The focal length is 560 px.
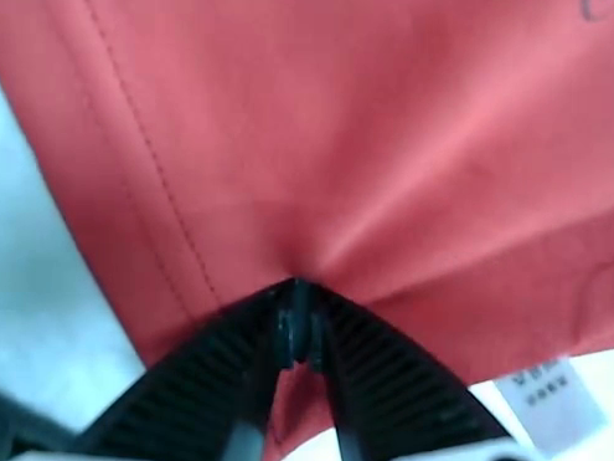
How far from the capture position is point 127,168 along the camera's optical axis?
0.108 meters

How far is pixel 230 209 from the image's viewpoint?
0.119 metres

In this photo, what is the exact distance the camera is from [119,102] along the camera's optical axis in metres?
0.101

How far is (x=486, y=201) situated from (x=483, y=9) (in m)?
0.045

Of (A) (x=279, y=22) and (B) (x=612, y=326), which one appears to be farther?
(B) (x=612, y=326)

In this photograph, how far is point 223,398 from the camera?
92mm

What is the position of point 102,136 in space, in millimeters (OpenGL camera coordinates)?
(-37, 17, -104)

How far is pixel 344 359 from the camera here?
101 mm

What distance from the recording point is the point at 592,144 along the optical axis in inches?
4.92

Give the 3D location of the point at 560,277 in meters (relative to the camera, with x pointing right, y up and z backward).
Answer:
(0.068, -0.013, -0.148)

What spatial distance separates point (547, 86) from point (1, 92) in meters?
0.104

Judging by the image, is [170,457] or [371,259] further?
[371,259]

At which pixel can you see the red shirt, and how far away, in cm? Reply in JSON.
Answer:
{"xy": [433, 138], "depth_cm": 11.5}

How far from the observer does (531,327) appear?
5.99 inches

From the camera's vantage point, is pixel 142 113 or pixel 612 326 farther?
pixel 612 326

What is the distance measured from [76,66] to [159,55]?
0.045ft

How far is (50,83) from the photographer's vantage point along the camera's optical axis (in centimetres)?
9.7
